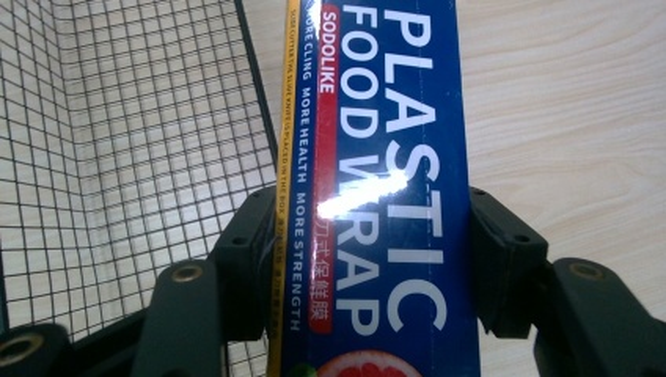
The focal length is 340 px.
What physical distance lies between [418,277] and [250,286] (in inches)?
1.55

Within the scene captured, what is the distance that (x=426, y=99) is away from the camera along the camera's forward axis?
95 millimetres

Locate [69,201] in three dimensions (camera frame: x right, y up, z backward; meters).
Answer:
(-0.187, -0.010, -0.241)

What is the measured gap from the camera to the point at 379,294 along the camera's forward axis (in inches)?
3.14

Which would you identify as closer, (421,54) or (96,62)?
(421,54)

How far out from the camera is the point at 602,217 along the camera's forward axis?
0.258 meters

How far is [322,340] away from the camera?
0.076 m

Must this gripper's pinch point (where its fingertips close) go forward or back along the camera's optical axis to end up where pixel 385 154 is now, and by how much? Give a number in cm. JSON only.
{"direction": "back", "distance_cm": 2.3}

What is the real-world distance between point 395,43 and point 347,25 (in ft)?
0.048

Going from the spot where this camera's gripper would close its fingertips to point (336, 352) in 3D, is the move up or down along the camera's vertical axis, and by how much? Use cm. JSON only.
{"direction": "down", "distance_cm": 3.0}

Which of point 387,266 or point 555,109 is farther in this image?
point 555,109

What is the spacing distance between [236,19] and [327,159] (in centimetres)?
23.6

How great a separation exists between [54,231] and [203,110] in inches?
5.29

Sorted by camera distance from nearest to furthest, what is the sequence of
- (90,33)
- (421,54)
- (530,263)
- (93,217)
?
(530,263) → (421,54) → (93,217) → (90,33)

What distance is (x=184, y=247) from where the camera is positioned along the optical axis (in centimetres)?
24.2

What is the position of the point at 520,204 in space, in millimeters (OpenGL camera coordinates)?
(143, -13, -257)

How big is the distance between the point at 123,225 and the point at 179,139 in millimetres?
73

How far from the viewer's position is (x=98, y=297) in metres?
0.232

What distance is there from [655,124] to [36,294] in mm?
480

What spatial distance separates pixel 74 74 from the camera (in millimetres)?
256

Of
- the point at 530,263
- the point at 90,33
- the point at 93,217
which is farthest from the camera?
the point at 90,33

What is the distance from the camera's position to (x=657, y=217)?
26.0 centimetres

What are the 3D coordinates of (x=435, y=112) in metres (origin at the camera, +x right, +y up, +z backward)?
(0.029, 0.021, -0.094)

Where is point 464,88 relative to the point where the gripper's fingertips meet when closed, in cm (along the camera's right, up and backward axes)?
(9.5, 8.5, -15.7)

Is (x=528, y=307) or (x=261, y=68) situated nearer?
(x=528, y=307)

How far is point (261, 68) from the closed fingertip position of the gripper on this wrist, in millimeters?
192

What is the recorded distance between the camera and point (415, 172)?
0.089m
